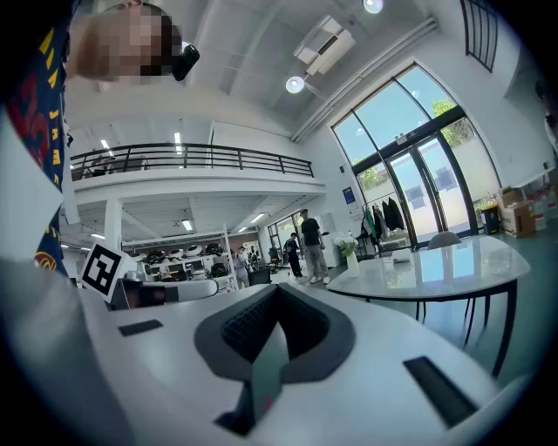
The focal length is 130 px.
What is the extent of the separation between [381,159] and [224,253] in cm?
453.1

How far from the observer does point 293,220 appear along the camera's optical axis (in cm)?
599.2

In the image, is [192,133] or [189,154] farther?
[192,133]

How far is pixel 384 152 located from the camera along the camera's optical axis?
109.97 inches

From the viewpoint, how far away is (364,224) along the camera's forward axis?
322.1 cm

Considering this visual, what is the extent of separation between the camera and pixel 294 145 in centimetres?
479.6

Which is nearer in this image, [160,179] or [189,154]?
[160,179]

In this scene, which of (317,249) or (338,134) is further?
(338,134)

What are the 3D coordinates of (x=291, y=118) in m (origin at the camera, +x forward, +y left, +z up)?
(4.697, -0.520, 4.228)

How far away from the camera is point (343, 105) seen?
3196mm

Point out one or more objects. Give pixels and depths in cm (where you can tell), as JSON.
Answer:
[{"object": "table", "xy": [436, 266]}, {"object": "vase", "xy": [352, 265], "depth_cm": 85.7}]

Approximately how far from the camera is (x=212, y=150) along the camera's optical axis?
9.979ft

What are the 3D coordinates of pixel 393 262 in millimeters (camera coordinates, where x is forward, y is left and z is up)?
(823, -909, -341)

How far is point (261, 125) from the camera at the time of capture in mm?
4039

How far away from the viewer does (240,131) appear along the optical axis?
3712 mm

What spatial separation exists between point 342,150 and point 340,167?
686 mm

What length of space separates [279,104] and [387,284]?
5734 mm

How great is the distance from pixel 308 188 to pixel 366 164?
1923mm
